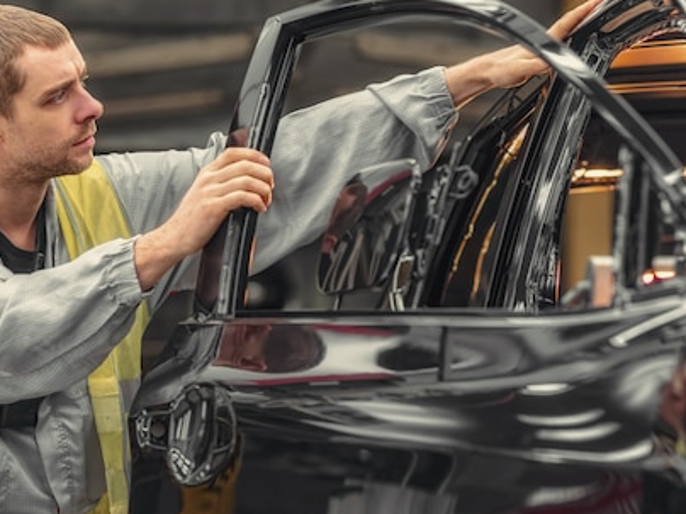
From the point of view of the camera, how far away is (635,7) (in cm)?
252

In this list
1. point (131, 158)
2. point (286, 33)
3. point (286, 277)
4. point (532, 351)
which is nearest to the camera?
point (532, 351)

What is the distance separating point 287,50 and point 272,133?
137 mm

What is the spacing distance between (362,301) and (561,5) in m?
8.12

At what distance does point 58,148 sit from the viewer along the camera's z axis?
2986 millimetres

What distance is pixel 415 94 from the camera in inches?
120

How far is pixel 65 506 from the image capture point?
2932 millimetres

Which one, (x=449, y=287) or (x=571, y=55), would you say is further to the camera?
(x=449, y=287)

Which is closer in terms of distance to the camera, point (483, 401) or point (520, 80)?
point (483, 401)

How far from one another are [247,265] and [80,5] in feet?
27.1

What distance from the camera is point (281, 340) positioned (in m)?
2.47

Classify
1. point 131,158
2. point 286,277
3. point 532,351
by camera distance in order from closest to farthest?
point 532,351 < point 131,158 < point 286,277

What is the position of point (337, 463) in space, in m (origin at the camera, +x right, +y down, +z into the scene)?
(-0.01, 0.25, 2.29)

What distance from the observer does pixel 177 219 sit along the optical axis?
268cm

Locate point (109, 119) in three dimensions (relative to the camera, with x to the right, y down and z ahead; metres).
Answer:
(-1.32, -0.78, 10.59)

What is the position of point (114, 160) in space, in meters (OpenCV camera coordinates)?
(-0.41, -0.17, 3.34)

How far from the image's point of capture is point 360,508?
2.24 m

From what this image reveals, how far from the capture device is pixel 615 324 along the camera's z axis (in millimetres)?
2047

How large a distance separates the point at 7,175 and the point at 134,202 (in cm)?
33

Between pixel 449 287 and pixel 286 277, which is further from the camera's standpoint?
pixel 286 277

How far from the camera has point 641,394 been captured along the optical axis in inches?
77.7

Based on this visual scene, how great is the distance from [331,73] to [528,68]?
286 inches

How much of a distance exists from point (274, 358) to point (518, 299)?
0.68m
